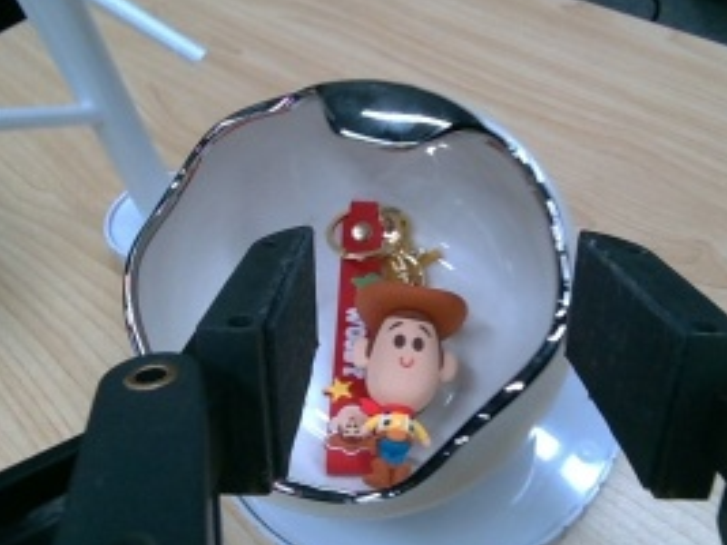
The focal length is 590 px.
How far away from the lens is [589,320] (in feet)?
0.32

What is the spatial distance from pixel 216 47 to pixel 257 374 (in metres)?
0.38

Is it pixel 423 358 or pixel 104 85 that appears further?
pixel 104 85

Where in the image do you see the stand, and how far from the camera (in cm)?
(77,39), 21.2 cm

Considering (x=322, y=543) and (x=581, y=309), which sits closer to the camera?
(x=581, y=309)

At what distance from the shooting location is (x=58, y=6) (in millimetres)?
202

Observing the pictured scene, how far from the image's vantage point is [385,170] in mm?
232

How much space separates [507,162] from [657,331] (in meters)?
0.10

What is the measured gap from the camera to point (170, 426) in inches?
2.49

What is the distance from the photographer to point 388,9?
0.41m

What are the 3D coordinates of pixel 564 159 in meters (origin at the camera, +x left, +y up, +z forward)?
(-0.107, 0.060, 0.308)

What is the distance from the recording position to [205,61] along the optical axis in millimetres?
396

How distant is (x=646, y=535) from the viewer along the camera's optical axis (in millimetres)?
199

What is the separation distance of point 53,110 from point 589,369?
204mm

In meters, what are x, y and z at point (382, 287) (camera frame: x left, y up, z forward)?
(-0.007, -0.005, 0.204)

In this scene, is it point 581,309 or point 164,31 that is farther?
point 164,31

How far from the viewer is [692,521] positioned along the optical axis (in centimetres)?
20.0

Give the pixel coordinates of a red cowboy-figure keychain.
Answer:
[404, 344]

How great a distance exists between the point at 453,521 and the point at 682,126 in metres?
0.25
